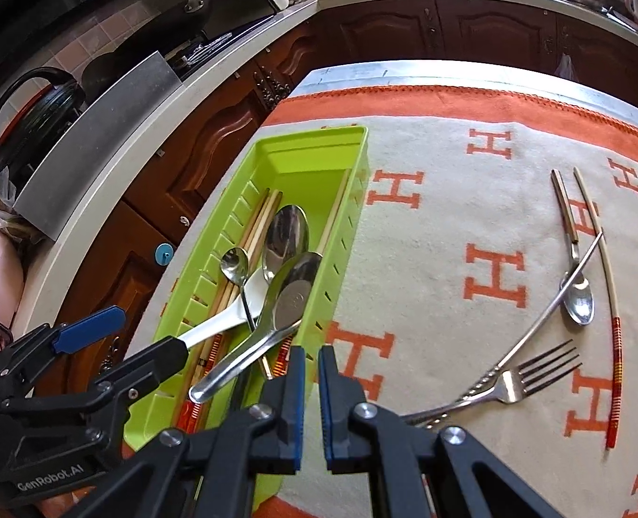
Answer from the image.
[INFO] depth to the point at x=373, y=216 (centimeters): 23.3
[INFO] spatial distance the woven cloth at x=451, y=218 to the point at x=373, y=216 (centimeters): 6.4
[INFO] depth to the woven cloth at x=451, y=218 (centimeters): 20.7
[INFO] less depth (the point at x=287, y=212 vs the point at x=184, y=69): point at x=287, y=212
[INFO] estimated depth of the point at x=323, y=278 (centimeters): 16.6
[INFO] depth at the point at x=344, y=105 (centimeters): 34.4
